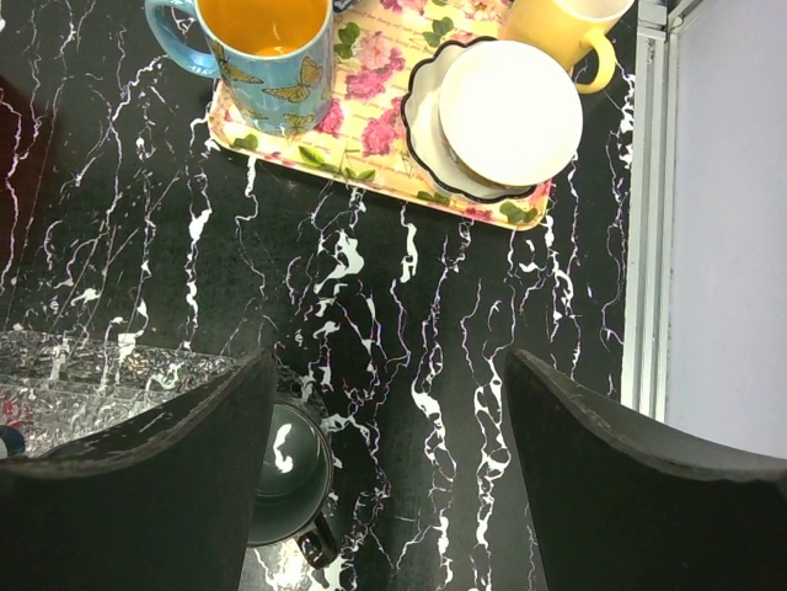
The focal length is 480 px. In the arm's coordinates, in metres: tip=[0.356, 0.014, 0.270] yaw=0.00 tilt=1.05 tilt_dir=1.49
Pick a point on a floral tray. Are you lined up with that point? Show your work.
Floral tray: at (357, 147)
Going straight down, the gripper lands at: (355, 377)
Offset right in the image ≈ 0.000 m
Offset up in the image ≈ 0.197 m
Image right, in the arm's axes = (cos(yaw), sin(yaw)) = (cos(0.00), sin(0.00)) = (1.000, 0.000)
Image up, in the arm's axes = (-sin(yaw), cos(yaw)) = (0.000, 1.000)
Move = offset right × image right + offset up × image up = 0.000 × (1.000, 0.000) + 0.197 × (0.000, 1.000) = (0.000, 0.197) m
New position = tip + move = (0.356, 0.014) + (0.000, 0.197) = (0.356, 0.211) m
Distance to move = √(0.000² + 0.197²) = 0.197 m
Lined up (within 0.02 m)? 0.197 ≥ 0.02, so no
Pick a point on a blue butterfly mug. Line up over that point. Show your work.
Blue butterfly mug: at (272, 46)
Going straight down, the gripper lands at: (355, 377)
Offset right in the image ≈ -0.069 m
Offset up in the image ≈ 0.253 m
Image right, in the arm's axes = (cos(yaw), sin(yaw)) = (cos(0.00), sin(0.00)) = (1.000, 0.000)
Image up, in the arm's axes = (-sin(yaw), cos(yaw)) = (0.000, 1.000)
Move = offset right × image right + offset up × image up = -0.069 × (1.000, 0.000) + 0.253 × (0.000, 1.000) = (-0.069, 0.253) m
New position = tip + move = (0.356, 0.014) + (-0.069, 0.253) = (0.287, 0.267) m
Distance to move = √((-0.069)² + 0.253²) = 0.262 m
Lined up before moving (within 0.02 m)? 0.262 ≥ 0.02, so no
